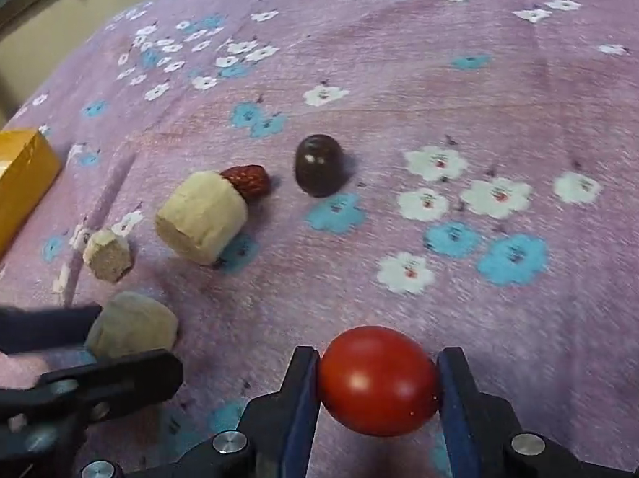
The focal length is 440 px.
- Exceeds 10 mm in width: the dark fruit at (318, 168)? Yes or no?
- Yes.
- Estimate depth: the dark fruit at (318, 168). Measure in mm.
- 188 mm from the camera.
- The dark fruit at (318, 168) to the red tomato at (375, 376), how far (mm)?
- I get 110 mm.
